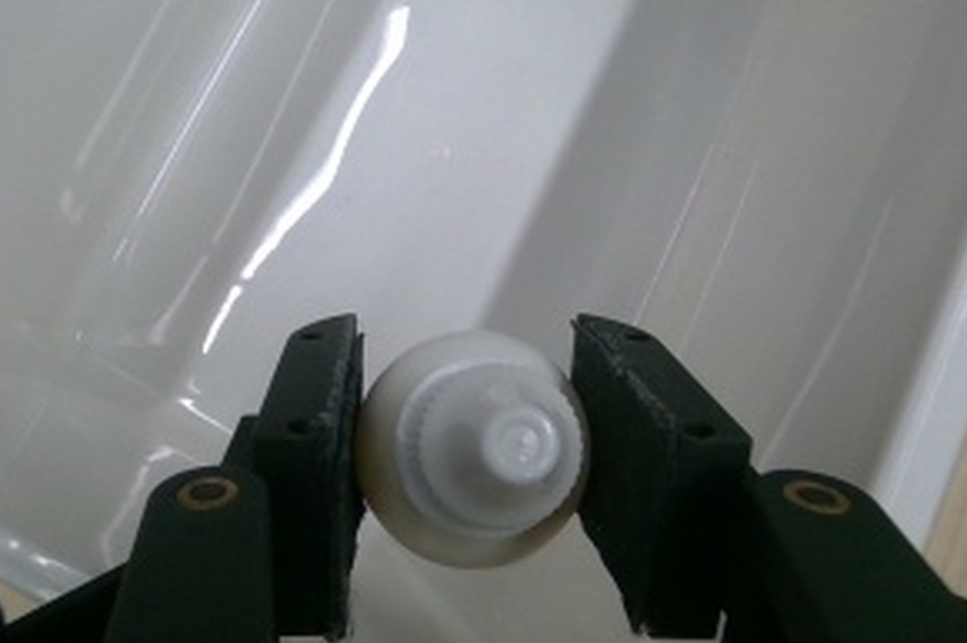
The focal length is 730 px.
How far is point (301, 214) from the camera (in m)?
0.224
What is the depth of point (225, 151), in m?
0.228
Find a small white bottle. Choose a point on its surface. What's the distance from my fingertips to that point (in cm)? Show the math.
Where the fingertips would meet: at (465, 375), depth ≈ 11.4 cm
Small white bottle: at (468, 431), depth ≈ 8.2 cm
Ahead = object depth - fingertip depth = 8.2 - 11.4 = -3.2 cm
Right of the fingertips ≈ -0.2 cm
Down from the fingertips ≈ 0.4 cm
Total distance = √(ahead² + right² + down²) = √((-3.2)² + (-0.2)² + 0.4²) = 3.2 cm
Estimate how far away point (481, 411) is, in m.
0.083
